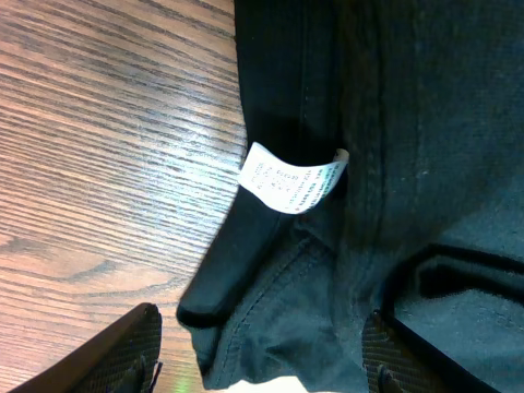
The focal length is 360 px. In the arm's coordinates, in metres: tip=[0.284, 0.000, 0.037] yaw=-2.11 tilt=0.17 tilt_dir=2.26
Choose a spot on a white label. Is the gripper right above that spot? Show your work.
White label: pixel (290, 187)
Going straight down, the gripper lands at: (269, 220)
Error right in the image: about 0.007 m
Error up in the image: about 0.022 m
Image right, in the arm's axes = (cos(yaw), sin(yaw)) = (cos(-2.11), sin(-2.11)) = (-0.513, -0.858)
Image up, in the arm's axes = (-sin(yaw), cos(yaw)) = (0.858, -0.513)
Move = error right * image right + error up * image up = 0.007 * (-0.513, -0.858) + 0.022 * (0.858, -0.513) = (0.015, -0.017) m
Goal = tip + move = (0.284, 0.000) + (0.015, -0.017) = (0.299, -0.017) m
Length of the move = sqrt(0.015^2 + (-0.017)^2) = 0.023 m
Lined up (within 0.02 m)? 0.023 >= 0.02, so no
